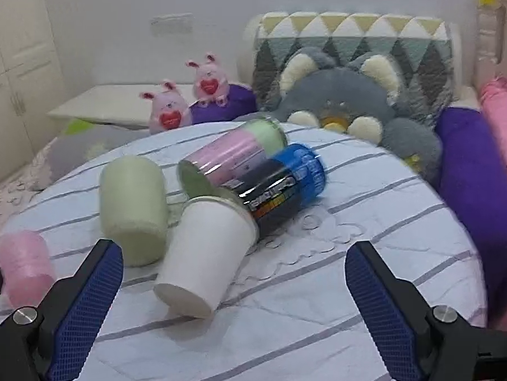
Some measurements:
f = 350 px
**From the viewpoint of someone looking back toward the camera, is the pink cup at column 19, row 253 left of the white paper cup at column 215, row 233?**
no

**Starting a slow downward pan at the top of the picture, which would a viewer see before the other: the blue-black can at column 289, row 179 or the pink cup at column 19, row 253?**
the blue-black can

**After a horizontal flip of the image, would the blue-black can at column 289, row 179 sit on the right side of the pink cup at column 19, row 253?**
no

